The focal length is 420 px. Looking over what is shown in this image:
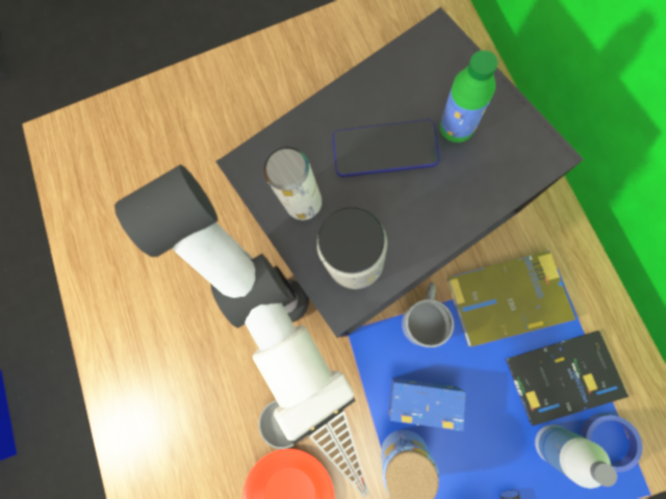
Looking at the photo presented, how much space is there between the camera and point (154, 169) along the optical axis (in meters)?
0.94

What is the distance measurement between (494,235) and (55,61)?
234.3 cm

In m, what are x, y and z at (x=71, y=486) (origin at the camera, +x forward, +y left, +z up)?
(1.711, 1.064, -0.963)

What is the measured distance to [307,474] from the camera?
78.1 centimetres

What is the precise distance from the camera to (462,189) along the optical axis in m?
0.59

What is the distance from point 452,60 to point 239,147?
0.35 meters

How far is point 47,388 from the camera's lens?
1.80 metres

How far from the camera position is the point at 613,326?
0.79 meters

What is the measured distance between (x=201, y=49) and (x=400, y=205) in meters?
1.89

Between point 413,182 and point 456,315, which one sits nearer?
point 413,182

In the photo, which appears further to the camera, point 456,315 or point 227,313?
point 456,315

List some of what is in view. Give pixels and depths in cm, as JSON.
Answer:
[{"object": "bottle", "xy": [469, 97], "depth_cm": 50.3}, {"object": "mug", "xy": [428, 321], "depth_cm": 81.6}, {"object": "jar", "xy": [353, 246], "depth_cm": 44.6}]

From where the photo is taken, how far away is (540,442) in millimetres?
740

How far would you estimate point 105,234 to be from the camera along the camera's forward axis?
0.92m

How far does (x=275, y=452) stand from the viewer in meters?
0.78

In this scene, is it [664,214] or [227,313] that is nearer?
[227,313]

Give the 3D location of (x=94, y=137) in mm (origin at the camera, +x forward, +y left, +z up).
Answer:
(967, 549, 257)

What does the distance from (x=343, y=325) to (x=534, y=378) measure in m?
0.43
